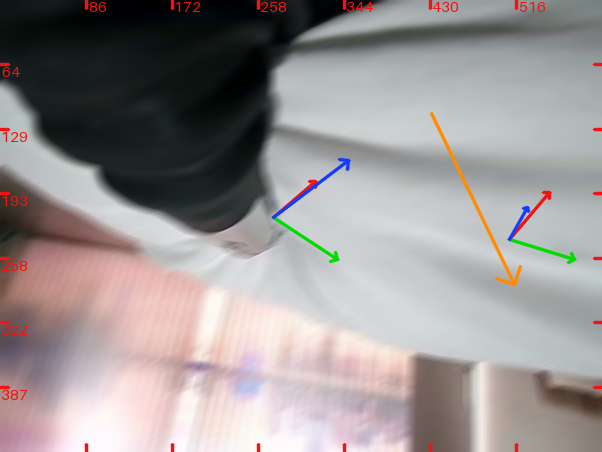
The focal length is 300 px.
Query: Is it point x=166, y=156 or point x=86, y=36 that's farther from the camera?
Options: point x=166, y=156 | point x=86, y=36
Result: point x=166, y=156
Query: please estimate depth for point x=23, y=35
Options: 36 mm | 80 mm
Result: 80 mm
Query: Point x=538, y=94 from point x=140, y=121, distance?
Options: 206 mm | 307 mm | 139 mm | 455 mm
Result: 139 mm
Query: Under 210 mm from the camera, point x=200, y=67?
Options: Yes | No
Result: Yes
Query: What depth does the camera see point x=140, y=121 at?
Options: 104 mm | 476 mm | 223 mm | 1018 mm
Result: 104 mm
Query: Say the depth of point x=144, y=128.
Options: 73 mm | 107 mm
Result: 107 mm
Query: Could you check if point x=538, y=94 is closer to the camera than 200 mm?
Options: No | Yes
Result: Yes
